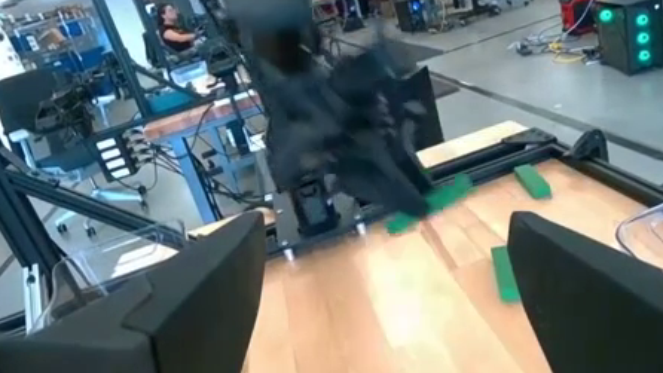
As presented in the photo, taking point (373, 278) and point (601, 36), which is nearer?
point (373, 278)

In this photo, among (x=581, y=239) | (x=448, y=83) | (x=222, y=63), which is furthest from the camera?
(x=448, y=83)

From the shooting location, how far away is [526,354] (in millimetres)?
414

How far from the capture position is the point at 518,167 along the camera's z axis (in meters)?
0.689

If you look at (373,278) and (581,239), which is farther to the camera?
(373,278)

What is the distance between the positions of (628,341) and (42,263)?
70.6 centimetres

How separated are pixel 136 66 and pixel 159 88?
0.557 feet

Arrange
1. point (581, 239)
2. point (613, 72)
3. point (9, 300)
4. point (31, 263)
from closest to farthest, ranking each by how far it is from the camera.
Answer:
point (581, 239) → point (31, 263) → point (9, 300) → point (613, 72)

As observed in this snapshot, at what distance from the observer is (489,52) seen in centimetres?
459.1

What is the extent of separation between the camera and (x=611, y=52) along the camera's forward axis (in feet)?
10.852

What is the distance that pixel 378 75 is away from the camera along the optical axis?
369 millimetres

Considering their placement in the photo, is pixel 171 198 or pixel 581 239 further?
pixel 171 198

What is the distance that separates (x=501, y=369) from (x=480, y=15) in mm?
6065

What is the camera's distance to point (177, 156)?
1.923 metres

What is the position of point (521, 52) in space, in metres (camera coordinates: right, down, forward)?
(1.769, -1.247, 4.327)

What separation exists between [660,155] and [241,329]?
2.571m

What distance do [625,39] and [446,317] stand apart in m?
3.396

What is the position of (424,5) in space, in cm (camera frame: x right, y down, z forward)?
(111.7, -217.5, 557.0)

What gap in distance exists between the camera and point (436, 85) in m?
4.124

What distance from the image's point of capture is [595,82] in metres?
3.180

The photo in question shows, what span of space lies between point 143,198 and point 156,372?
3.600 m

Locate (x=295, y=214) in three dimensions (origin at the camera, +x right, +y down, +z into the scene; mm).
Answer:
(-54, 41, 726)

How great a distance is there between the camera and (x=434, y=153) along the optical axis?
2.700 ft
